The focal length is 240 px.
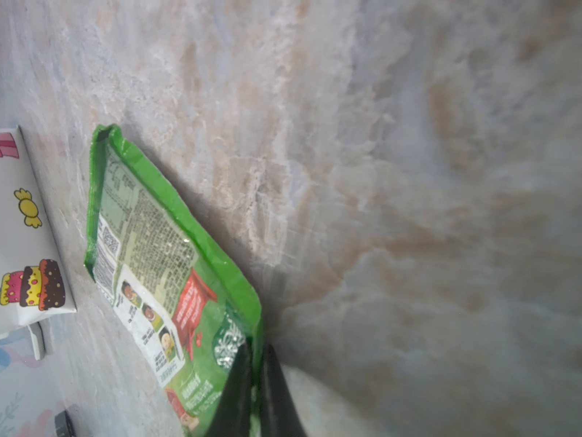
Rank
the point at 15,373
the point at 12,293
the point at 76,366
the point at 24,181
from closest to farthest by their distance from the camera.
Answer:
1. the point at 12,293
2. the point at 24,181
3. the point at 76,366
4. the point at 15,373

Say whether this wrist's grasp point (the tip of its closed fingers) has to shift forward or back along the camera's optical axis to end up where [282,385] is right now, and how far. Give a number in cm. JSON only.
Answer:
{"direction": "back", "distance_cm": 2.1}

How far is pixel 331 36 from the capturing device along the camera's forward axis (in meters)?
0.067

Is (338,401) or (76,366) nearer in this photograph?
(338,401)

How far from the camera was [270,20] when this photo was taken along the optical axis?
74mm

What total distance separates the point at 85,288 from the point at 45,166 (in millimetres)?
123

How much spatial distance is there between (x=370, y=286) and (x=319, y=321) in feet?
0.074

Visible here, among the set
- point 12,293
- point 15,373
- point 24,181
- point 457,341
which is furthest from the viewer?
point 15,373

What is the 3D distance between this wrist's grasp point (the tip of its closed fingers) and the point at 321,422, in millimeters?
34

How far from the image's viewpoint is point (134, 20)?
10.4 cm

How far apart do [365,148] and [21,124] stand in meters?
0.367

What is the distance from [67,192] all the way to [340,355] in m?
0.251

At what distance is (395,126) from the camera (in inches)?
2.53

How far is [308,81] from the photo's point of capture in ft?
0.237

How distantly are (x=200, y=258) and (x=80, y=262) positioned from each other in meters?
0.195

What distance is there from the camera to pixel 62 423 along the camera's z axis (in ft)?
1.278

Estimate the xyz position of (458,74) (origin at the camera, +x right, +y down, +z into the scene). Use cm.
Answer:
(3.5, -2.8, 5.7)

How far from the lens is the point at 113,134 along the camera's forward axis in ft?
0.375

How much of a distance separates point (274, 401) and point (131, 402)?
22.3 centimetres

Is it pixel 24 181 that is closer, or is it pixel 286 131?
pixel 286 131

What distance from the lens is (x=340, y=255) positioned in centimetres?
7.8

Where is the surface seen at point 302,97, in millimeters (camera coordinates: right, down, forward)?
(3, -34, 74)

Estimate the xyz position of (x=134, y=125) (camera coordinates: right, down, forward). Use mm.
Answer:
(-84, -47, 120)

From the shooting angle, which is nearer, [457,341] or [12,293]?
[457,341]

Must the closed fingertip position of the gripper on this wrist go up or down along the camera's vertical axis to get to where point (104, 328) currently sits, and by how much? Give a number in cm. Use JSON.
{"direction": "down", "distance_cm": 4.5}

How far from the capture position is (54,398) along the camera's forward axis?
0.518m

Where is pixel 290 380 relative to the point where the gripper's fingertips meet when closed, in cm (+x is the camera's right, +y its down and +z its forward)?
(1.4, 1.0, 0.5)
